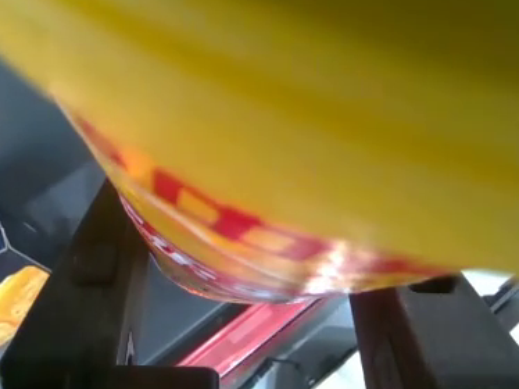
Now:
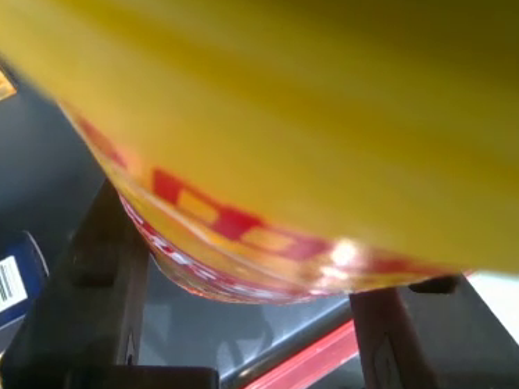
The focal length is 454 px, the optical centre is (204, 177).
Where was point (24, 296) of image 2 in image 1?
out of view
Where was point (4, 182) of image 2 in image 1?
out of view
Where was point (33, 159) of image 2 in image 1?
out of view
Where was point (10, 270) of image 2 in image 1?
out of view
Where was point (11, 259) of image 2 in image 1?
out of view
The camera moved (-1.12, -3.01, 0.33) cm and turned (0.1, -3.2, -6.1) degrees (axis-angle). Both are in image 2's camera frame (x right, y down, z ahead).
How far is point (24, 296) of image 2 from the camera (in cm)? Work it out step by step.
Match in image 1: out of view, so can't triangulate
Estimated depth ≈ 18.8 cm
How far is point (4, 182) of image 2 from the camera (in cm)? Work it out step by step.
Match in image 1: out of view, so can't triangulate
Estimated depth ≈ 32.5 cm
